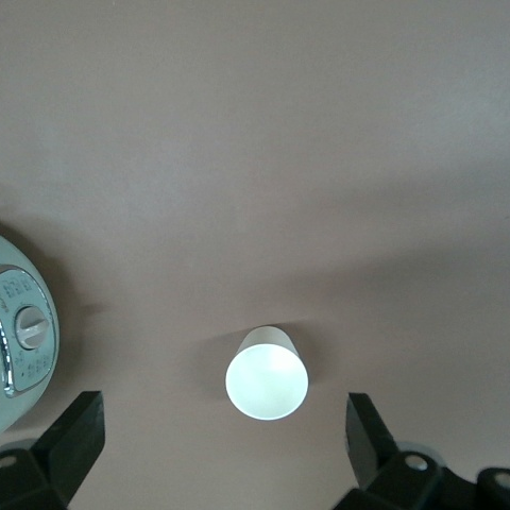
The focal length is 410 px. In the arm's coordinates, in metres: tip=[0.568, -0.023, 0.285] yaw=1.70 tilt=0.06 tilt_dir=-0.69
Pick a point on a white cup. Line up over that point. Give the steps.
White cup: at (267, 379)
Going straight down, the gripper lands at: (253, 281)
Offset right in the image ≈ 0.014 m
Offset up in the image ≈ -0.079 m
Image right, in the arm's axes = (cos(yaw), sin(yaw)) = (cos(1.70), sin(1.70)) = (-0.129, 0.992)
Image up, in the arm's axes = (-sin(yaw), cos(yaw)) = (-0.992, -0.129)
Move = offset right × image right + offset up × image up = 0.014 × (-0.129, 0.992) + (-0.079) × (-0.992, -0.129) = (0.077, 0.024) m
Target = tip + move = (0.568, -0.023) + (0.077, 0.024) = (0.645, 0.001) m
Distance to move = √(0.077² + 0.024²) = 0.081 m
Already lined up (within 0.02 m)? 0.081 ≥ 0.02, so no
